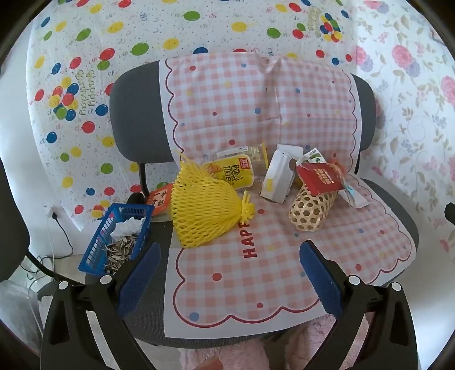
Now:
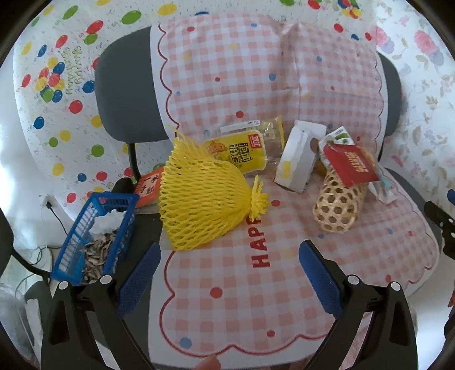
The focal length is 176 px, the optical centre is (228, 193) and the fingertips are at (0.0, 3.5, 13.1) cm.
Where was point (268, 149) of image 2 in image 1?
[254, 169]
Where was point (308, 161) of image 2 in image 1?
[287, 178]
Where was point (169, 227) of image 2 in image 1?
[180, 230]
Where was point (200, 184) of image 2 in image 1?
[202, 197]
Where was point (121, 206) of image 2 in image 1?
[138, 214]
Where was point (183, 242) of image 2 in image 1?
[190, 240]
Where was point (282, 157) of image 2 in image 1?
[266, 176]
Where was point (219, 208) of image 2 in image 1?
[217, 215]
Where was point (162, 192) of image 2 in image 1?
[173, 204]
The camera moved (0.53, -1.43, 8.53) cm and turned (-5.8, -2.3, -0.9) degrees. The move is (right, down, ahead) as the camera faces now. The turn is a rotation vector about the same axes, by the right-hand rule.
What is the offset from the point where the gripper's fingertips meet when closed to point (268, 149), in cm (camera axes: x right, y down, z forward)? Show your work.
Same point in image 1: (254, 169)
Lens distortion: small
Without the rotation = (254, 169) rotated by (5.8, 2.3, 0.9) degrees = (262, 151)
Shift in x = 262 - 268 = -6 px, too small to triangulate
Estimated depth ~ 33.8 cm
Right of the camera ~ 7.9 cm
Down from the camera ~ -8.8 cm
Offset = (right, down, depth) - fingertips = (7.9, -8.8, 33.8) - (0.0, 3.5, 13.1) = (7.9, -12.3, 20.7) cm
Would the fingertips close on that exact spot? no
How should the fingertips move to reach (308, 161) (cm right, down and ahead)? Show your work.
Same point in image 1: (287, 178)
Lens distortion: too large to triangulate
Estimated depth ~ 31.6 cm
Right of the camera ~ 15.7 cm
Down from the camera ~ -6.3 cm
Offset = (right, down, depth) - fingertips = (15.7, -6.3, 31.6) - (0.0, 3.5, 13.1) = (15.7, -9.8, 18.5) cm
Would the fingertips close on that exact spot? no
